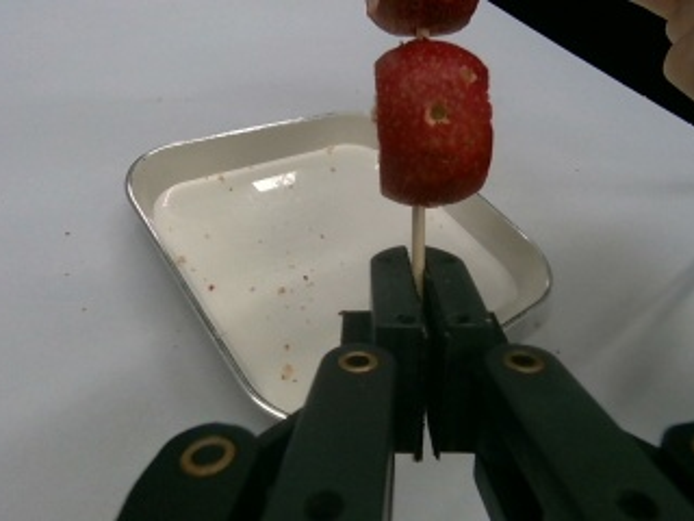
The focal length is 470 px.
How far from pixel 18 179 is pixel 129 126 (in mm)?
60

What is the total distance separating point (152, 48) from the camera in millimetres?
307

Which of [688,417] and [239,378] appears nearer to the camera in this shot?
[239,378]

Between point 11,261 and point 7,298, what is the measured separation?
1.8 cm

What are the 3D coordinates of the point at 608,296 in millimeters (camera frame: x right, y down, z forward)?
(134, 18, 236)

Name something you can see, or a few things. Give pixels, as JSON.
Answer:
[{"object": "thin wooden skewer", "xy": [419, 233]}]

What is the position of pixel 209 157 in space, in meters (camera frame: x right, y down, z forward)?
(-0.065, -0.049, 0.227)

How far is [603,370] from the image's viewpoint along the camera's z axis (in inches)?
7.95

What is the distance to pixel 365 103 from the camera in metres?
0.318

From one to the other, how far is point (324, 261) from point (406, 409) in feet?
0.439

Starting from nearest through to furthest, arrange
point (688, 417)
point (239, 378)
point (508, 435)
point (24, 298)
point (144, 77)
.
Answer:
point (508, 435), point (239, 378), point (24, 298), point (688, 417), point (144, 77)

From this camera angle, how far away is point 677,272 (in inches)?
10.26

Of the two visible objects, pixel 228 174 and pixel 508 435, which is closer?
pixel 508 435

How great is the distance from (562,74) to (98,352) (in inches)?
17.67

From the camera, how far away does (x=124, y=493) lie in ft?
0.446

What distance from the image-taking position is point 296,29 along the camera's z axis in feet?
1.227

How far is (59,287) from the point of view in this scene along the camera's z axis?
177 mm

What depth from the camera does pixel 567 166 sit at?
31.8 cm
